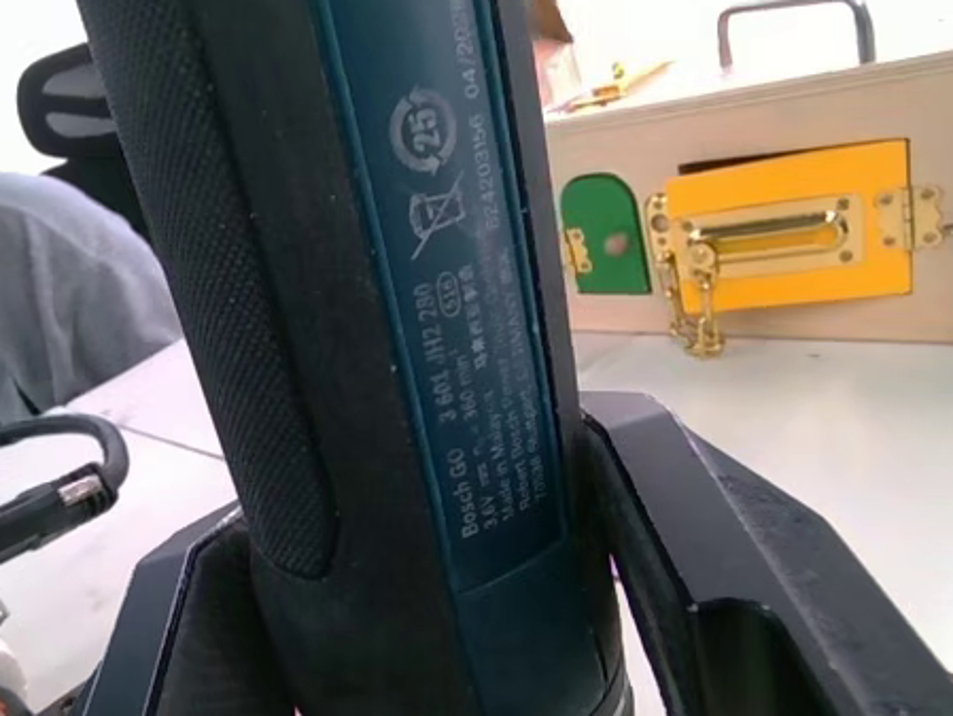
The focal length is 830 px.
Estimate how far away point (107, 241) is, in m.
0.885
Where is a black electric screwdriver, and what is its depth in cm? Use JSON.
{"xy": [325, 107], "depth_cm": 5.5}
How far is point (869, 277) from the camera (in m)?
0.355
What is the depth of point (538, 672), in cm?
7.6
